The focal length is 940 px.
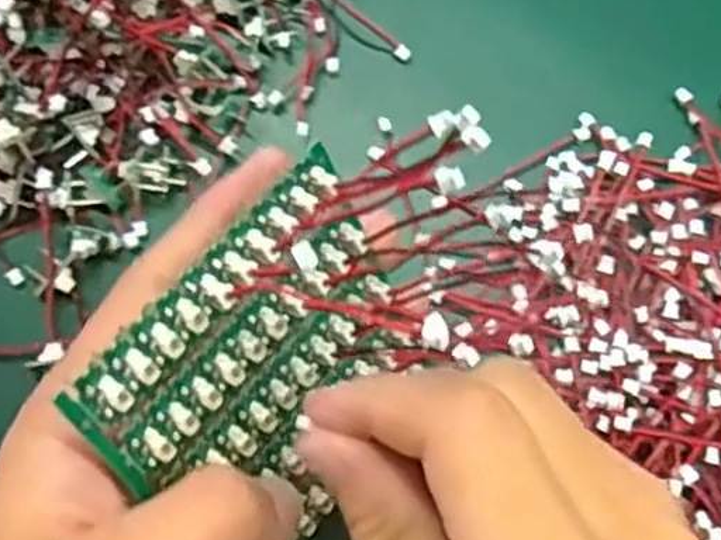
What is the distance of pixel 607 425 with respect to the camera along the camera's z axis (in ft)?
0.909

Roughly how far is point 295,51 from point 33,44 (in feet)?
0.276

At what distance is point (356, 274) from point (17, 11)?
137 millimetres

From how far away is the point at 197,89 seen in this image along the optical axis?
31.8 centimetres

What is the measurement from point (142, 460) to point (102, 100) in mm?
148

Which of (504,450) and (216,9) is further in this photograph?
(216,9)

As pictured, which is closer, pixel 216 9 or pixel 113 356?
pixel 113 356

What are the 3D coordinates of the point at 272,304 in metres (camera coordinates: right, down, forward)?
(-0.020, 0.008, 0.223)

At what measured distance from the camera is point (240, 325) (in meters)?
0.218

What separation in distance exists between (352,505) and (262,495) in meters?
0.026

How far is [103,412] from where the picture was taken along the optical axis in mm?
196

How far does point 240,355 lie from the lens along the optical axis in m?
0.217

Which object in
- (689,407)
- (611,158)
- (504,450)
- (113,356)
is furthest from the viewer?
(611,158)

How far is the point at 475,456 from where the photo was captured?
0.164 m

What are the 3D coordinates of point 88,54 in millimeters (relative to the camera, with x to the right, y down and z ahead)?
(-86, -68, 309)

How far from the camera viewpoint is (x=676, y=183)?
29.8 centimetres

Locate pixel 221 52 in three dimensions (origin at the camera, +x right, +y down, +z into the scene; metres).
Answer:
(-0.045, -0.071, 0.316)

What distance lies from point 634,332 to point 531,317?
0.032m

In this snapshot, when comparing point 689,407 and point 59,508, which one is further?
point 689,407

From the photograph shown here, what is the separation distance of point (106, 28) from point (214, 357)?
0.453 feet

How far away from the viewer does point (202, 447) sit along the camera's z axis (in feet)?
0.715

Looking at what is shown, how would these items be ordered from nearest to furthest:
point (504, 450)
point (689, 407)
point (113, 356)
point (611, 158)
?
point (504, 450) < point (113, 356) < point (689, 407) < point (611, 158)

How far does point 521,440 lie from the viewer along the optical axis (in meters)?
0.165
